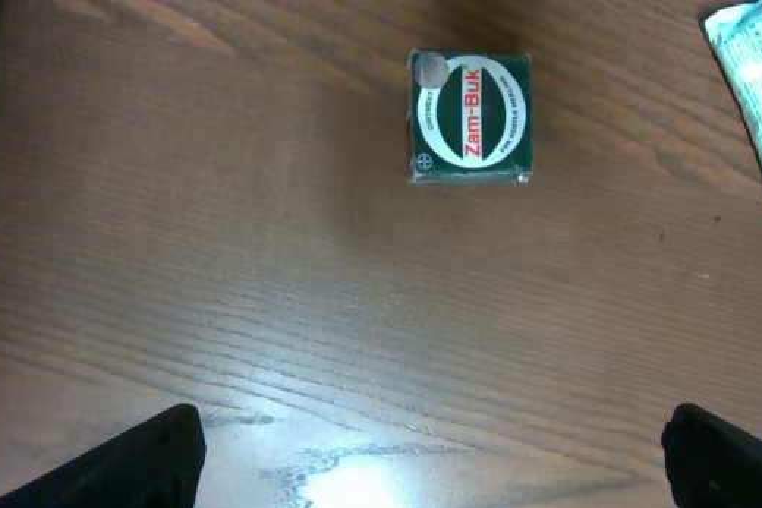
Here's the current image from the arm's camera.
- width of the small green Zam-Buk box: 6.2 cm
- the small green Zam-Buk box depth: 23.8 cm
